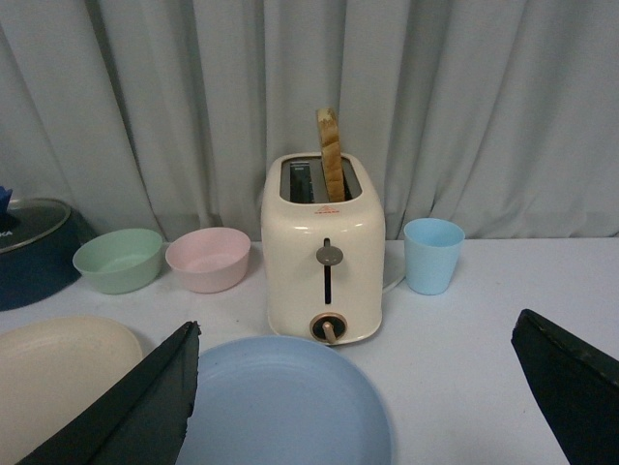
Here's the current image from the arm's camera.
Can you tell me if the cream-beige plate near (59,362) is right or left of the blue plate near (280,399) in this shot? Return JSON. -> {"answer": "left"}
The location of the blue plate near (280,399): how do I move the light blue cup near (424,270) there, using the camera's left/right, up/down and forward/back? In cm, please. Positive means left and up and forward. Return JSON. -> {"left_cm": 17.4, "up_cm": -11.6, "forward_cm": -11.5}
To be placed on the cream-beige plate near (59,362), does the light blue cup have to go down or up in the frame? Return JSON. -> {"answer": "down"}
